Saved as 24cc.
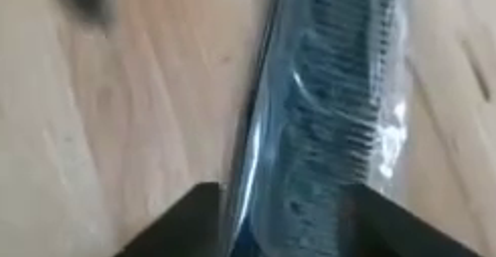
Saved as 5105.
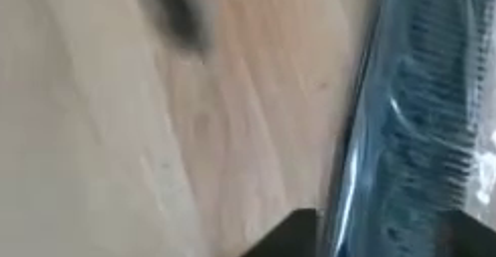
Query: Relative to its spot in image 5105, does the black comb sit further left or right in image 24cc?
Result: left
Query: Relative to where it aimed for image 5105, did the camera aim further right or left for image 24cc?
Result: right
